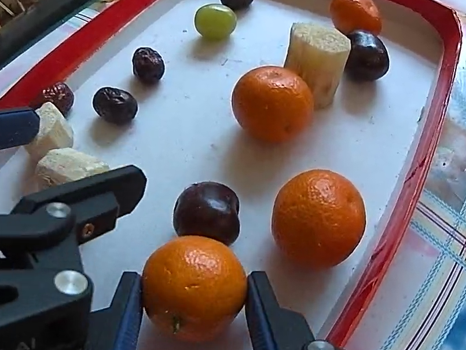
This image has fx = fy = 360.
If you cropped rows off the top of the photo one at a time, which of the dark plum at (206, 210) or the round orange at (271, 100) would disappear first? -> the round orange
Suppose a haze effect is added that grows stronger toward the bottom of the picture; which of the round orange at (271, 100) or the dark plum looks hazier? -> the dark plum
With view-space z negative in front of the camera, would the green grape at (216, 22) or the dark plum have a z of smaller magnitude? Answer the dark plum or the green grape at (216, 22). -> the dark plum
